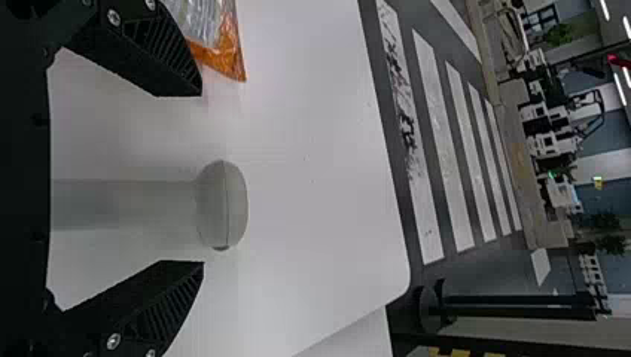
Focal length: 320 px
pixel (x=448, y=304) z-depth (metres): 2.40
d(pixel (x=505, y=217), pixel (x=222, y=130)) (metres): 5.12
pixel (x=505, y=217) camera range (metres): 4.59
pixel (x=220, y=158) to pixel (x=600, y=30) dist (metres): 15.10
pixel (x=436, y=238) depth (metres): 2.59
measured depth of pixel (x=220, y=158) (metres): 0.31
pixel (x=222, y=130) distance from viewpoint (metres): 0.32
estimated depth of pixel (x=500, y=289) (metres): 3.65
